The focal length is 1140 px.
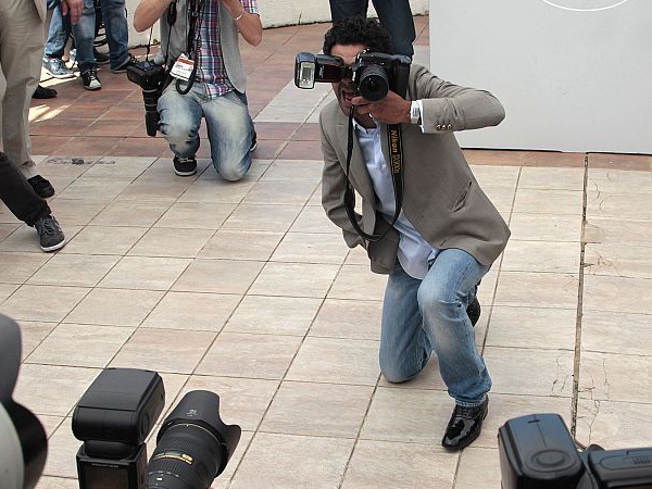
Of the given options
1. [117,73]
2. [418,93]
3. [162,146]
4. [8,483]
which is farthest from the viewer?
[117,73]

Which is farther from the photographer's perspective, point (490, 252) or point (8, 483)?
point (490, 252)

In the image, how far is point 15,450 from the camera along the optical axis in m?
1.33

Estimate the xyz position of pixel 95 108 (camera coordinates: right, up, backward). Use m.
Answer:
(-1.72, 1.01, -8.41)

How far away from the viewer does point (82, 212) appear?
636 centimetres

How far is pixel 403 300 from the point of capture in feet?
13.8

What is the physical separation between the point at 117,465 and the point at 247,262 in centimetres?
329

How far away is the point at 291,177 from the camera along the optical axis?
6.71 m

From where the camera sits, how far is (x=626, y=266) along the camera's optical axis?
5.32 metres

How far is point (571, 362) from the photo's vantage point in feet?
14.8

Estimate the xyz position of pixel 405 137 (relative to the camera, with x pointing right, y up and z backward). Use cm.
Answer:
(28, 37, -395)

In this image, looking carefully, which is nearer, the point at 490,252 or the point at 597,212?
the point at 490,252

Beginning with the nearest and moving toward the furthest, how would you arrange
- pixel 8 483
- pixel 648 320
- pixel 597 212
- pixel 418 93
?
pixel 8 483 → pixel 418 93 → pixel 648 320 → pixel 597 212

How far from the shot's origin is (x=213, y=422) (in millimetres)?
2604

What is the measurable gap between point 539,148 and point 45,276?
308 cm

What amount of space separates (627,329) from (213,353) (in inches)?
67.4

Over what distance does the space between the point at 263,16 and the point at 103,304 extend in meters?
6.02

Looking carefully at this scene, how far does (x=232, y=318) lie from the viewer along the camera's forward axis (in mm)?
5014

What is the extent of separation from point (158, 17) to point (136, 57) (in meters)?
3.68

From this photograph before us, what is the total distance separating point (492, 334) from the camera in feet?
15.6

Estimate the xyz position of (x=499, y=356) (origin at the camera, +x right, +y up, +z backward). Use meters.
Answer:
(0.69, -0.45, -4.58)

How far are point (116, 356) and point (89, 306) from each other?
21.5 inches

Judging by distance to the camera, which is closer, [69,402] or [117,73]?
[69,402]
